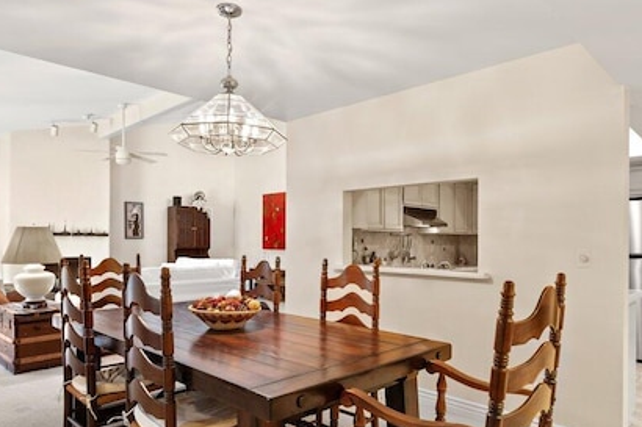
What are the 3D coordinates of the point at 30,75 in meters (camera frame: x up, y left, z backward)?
(1.16, 2.46, -4.18)

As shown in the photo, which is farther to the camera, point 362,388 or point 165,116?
point 165,116

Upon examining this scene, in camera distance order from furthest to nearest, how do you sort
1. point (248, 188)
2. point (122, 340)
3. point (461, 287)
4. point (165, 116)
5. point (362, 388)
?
point (248, 188) → point (165, 116) → point (461, 287) → point (122, 340) → point (362, 388)

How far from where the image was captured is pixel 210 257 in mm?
9808

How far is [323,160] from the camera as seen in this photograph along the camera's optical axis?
437 centimetres

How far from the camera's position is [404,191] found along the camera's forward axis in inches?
198

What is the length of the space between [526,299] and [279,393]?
2.09 m

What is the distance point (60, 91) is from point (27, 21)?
257 centimetres

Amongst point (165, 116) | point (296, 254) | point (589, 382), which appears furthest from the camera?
point (165, 116)

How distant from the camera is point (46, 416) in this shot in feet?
10.8

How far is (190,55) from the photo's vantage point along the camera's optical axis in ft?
10.2

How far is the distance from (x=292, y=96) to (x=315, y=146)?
0.65 metres

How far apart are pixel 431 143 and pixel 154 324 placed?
2.27 metres

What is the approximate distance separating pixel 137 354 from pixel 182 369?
0.18 m

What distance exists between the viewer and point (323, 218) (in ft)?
14.3

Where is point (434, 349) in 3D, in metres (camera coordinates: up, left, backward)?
(-0.61, -0.51, -2.10)

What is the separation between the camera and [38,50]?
2985 millimetres

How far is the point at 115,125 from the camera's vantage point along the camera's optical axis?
764cm

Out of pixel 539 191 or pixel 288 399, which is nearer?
pixel 288 399

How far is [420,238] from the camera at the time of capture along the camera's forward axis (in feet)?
18.3

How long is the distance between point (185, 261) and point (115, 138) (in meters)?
2.89

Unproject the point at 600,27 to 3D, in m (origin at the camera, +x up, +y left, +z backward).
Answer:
(0.78, -1.18, -2.04)
